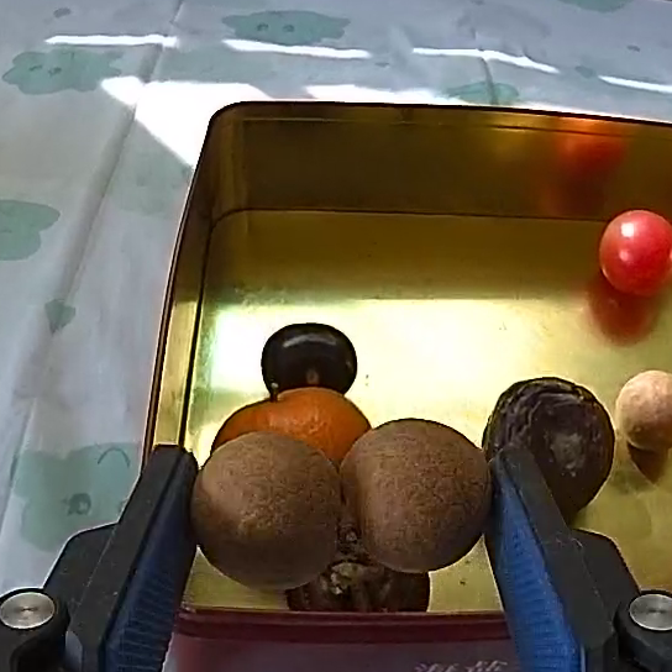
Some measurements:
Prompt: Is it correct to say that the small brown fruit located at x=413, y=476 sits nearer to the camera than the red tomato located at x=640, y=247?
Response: yes

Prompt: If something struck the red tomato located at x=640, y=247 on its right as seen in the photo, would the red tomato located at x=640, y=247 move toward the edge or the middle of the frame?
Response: the middle

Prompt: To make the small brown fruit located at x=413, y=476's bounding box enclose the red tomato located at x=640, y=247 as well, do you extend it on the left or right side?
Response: right

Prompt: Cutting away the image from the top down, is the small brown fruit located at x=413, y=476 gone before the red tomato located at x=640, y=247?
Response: no

